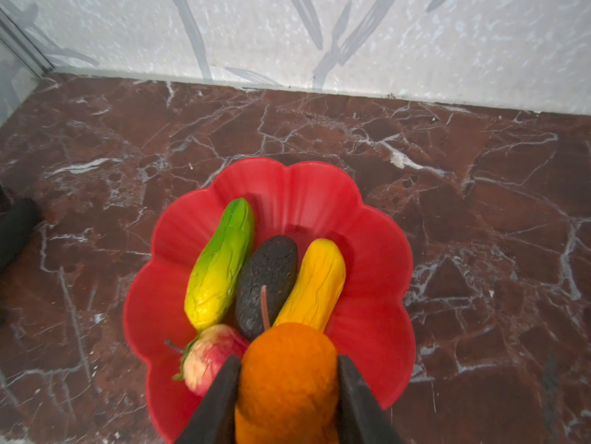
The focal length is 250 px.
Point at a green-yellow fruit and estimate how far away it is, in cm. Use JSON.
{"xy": [224, 255], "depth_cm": 23.8}
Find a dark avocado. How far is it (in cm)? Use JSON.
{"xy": [270, 265], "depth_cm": 22.7}
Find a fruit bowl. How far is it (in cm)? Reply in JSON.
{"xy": [305, 199], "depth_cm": 27.8}
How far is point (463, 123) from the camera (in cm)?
32.8
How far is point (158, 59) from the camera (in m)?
0.46
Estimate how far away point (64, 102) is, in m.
0.45
